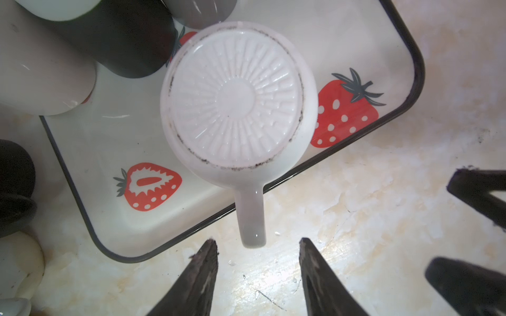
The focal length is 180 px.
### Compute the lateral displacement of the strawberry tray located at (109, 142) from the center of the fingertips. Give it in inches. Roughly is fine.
left by 6

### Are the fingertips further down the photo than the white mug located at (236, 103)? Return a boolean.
true

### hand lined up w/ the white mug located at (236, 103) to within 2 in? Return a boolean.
false

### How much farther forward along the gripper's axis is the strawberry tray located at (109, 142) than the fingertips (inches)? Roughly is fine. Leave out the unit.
4

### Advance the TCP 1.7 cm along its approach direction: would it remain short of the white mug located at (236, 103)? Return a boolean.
true

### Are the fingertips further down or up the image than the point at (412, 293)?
up

